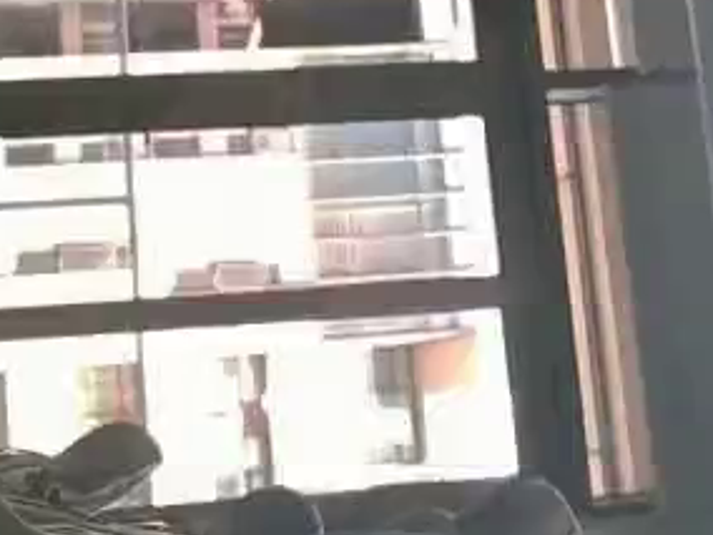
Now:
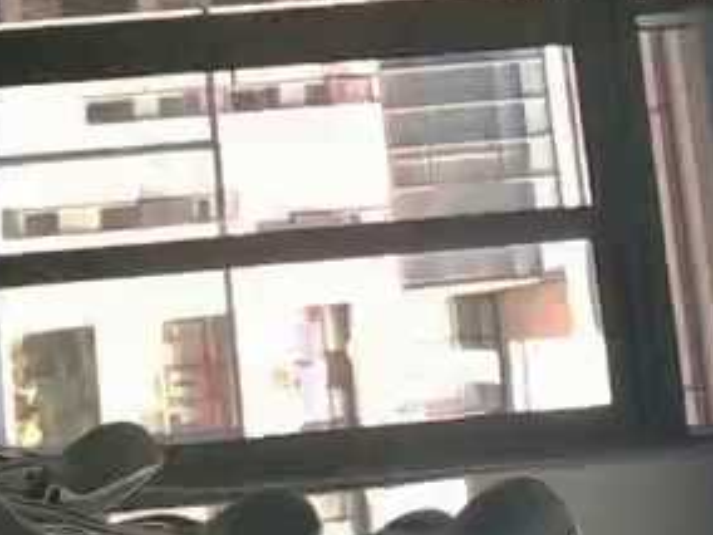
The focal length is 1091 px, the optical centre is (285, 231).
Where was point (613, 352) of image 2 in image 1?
[522, 416]
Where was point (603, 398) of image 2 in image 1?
[511, 463]
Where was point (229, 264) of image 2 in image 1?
[142, 319]
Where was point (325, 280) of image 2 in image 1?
[243, 329]
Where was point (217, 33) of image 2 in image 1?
[134, 92]
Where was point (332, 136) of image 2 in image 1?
[252, 187]
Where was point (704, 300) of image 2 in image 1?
[610, 367]
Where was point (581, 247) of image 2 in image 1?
[491, 313]
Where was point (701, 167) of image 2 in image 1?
[609, 235]
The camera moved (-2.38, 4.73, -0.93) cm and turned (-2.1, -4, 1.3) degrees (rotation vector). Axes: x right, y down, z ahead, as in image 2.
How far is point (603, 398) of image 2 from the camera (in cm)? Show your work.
Match in image 1: (511, 463)
Lens distortion: small
With the camera's turn undone = (511, 463) rotated by (2.1, 4, -1.3) degrees = (595, 419)
Parallax in y = 419 - 398 = 21 px
Pixels from centre = 419 - 231 = 188 px
Depth = (focal length * move down - pixels from centre * move ahead) / parallax = (1091 * 4.73 - 188 * (-0.93)) / 21 = (5160.43 - (-174.84)) / 21 = 5335.27 / 21 = 254.1 cm
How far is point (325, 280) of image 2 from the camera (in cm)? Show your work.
Match in image 1: (243, 329)
Lens distortion: small
With the camera's turn undone = (243, 329) rotated by (2.1, 4, -1.3) degrees = (321, 289)
Parallax in y = 289 - 280 = 9 px, too small to triangulate
Estimated depth: about 259.3 cm
